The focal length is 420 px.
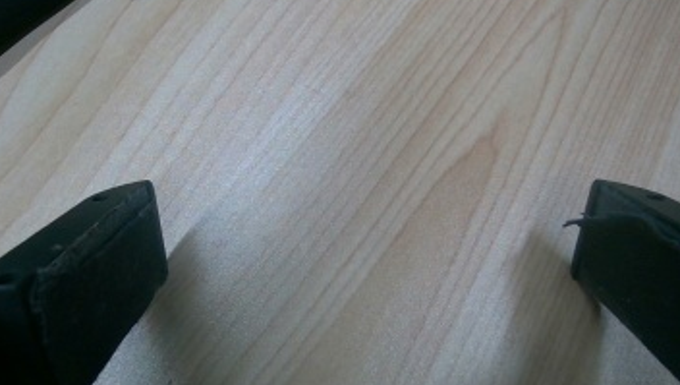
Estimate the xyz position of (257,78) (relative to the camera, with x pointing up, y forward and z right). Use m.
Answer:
(0.032, 0.119, -0.023)

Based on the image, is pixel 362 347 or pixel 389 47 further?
pixel 389 47

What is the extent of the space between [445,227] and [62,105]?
4.23 inches

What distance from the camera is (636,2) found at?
13.2 centimetres

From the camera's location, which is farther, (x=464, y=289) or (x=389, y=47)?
(x=389, y=47)

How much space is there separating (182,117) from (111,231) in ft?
0.178

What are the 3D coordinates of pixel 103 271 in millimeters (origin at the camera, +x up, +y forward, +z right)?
(-12, 64, -37)

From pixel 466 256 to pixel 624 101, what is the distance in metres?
0.066

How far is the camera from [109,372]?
89mm

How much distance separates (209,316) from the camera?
0.094 metres

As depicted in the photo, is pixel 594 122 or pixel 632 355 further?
pixel 594 122

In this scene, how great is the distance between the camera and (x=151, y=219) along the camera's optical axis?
0.262 ft

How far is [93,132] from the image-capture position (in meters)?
0.111

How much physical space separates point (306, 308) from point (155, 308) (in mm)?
34

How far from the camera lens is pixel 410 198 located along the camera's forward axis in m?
0.105

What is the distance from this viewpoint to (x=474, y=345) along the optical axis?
0.302ft

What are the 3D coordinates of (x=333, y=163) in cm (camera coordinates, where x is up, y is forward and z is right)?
(0.7, 10.9, -0.2)

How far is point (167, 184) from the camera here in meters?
0.106

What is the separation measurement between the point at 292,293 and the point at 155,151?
0.171 ft

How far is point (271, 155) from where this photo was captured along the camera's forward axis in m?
0.110

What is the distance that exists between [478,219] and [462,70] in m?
0.045
